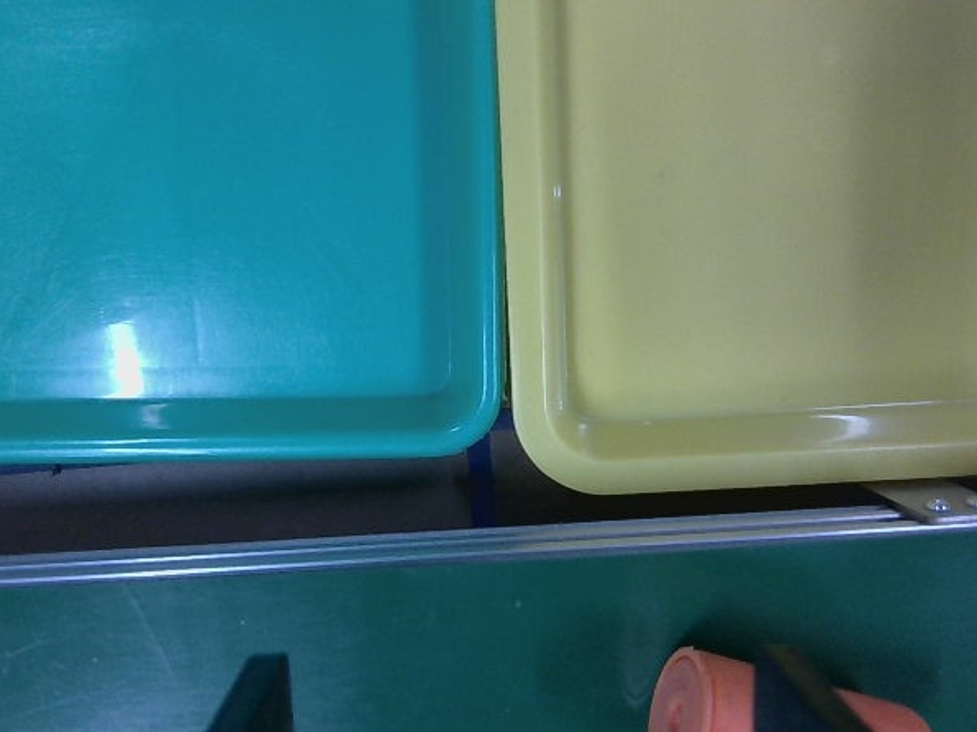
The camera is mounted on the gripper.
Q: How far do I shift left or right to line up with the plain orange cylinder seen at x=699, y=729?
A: 6.1 centimeters to the right
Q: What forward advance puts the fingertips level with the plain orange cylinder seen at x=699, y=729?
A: 6.7 centimeters
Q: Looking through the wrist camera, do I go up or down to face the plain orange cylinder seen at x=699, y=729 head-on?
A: down
